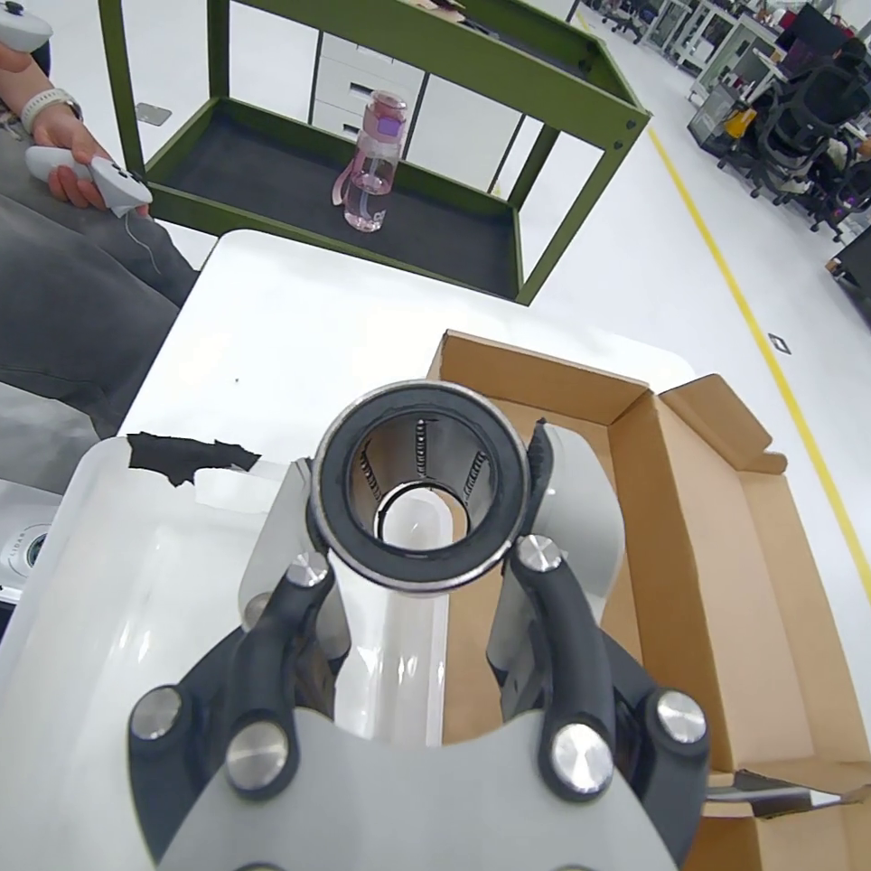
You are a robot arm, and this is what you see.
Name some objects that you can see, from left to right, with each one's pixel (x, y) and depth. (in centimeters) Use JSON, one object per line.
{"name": "white watch", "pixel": [42, 100], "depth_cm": 44.4}
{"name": "black tape", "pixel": [178, 459], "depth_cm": 23.5}
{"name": "green metal cart", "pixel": [234, 164], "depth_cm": 79.2}
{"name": "white drawer cabinet", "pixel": [328, 117], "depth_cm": 159.0}
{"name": "white drawer cabinet", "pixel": [337, 49], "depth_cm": 139.7}
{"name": "white drawer cabinet", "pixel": [342, 85], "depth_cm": 149.9}
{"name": "pink water bottle", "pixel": [363, 188], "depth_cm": 77.0}
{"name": "white drawer cabinet", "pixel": [461, 135], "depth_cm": 164.5}
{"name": "black office chair", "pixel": [786, 142], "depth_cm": 322.0}
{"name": "black monitor", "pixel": [814, 30], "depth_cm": 304.0}

